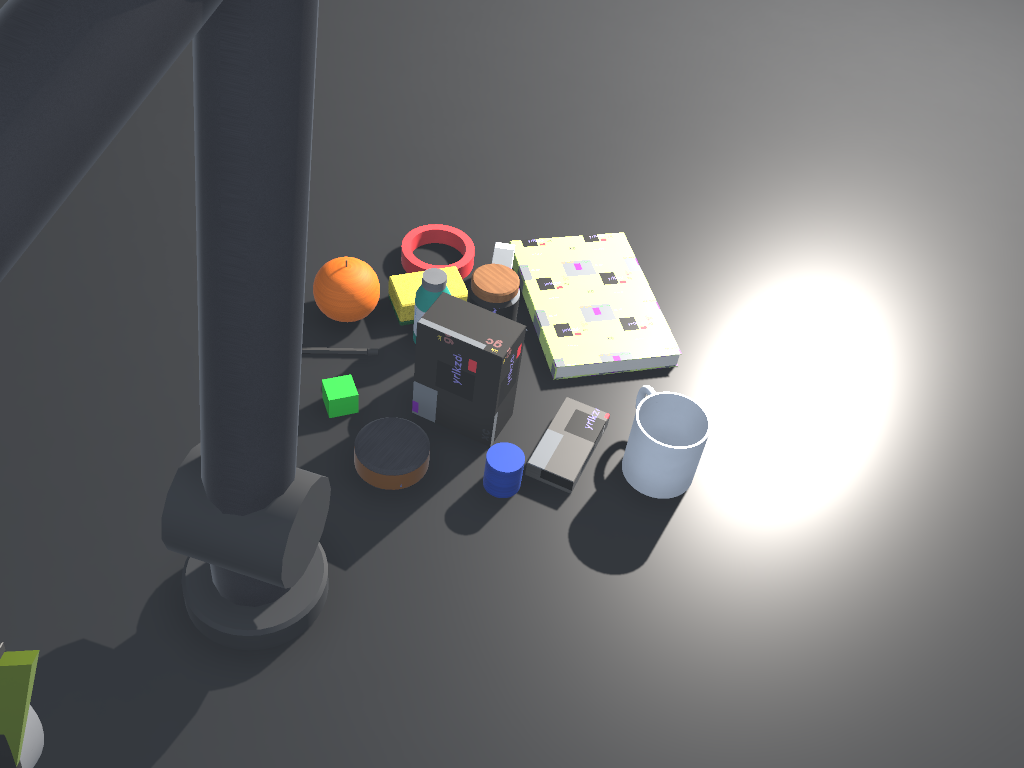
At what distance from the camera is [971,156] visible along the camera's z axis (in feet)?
5.994

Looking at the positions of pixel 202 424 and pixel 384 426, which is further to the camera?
pixel 384 426

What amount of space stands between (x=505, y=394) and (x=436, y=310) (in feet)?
0.413

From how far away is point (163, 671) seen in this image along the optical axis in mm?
1049

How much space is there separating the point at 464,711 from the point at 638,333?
56.3cm

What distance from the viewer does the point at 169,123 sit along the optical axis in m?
1.657

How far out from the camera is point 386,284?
1459 mm

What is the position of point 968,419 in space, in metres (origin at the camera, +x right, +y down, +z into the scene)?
(0.584, 0.045, 1.398)

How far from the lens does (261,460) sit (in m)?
0.937

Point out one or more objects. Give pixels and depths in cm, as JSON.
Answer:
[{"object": "pencil", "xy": [340, 351], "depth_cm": 135.5}, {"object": "cylinder", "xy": [503, 470], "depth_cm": 120.2}]

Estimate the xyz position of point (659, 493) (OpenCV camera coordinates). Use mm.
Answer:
(169, 125, 1250)

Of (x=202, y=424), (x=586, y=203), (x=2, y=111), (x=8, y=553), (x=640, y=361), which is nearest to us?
(x=2, y=111)

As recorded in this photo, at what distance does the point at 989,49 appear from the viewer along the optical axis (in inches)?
82.48

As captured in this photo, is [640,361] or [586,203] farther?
[586,203]

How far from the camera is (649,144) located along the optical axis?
1.752 m

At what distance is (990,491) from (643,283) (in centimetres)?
50.6

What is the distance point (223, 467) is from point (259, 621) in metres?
0.197

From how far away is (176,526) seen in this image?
0.982 m
